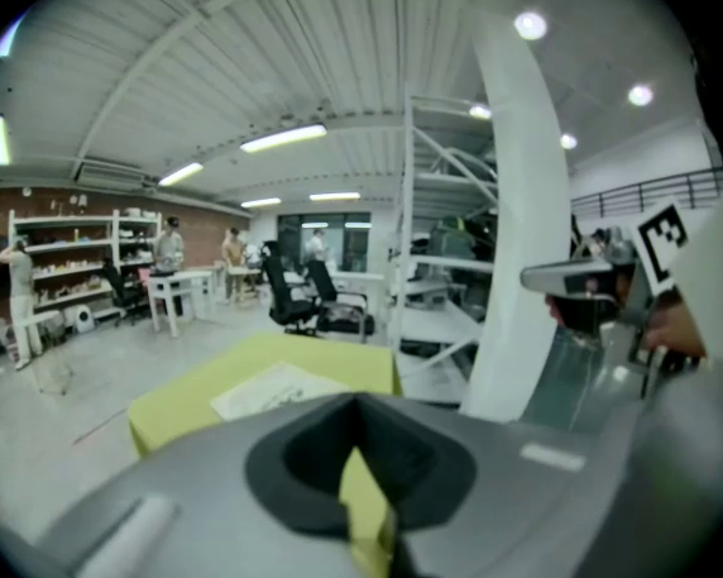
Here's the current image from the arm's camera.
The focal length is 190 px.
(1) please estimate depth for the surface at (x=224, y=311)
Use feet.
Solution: 9.9 feet.
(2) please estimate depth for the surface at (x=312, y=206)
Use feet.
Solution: 16.2 feet.
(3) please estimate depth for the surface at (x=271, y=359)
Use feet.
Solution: 1.9 feet.
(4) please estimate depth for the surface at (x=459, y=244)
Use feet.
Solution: 3.1 feet.
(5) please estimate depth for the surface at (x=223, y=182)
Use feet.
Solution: 12.4 feet.
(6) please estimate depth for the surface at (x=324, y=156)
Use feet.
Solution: 10.2 feet.
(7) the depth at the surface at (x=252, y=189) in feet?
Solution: 14.1 feet.
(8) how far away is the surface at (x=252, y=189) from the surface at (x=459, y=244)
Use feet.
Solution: 17.5 feet.
